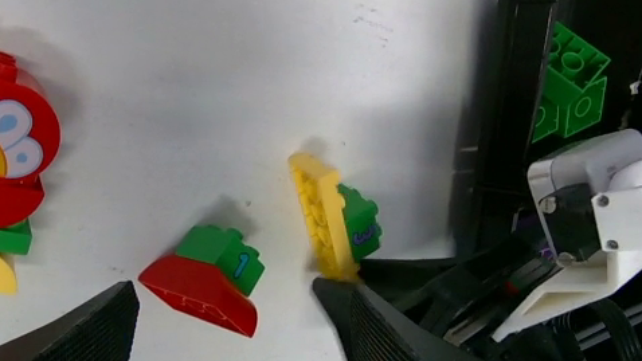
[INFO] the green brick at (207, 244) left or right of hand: Left
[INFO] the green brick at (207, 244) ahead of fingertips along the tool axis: 3 in
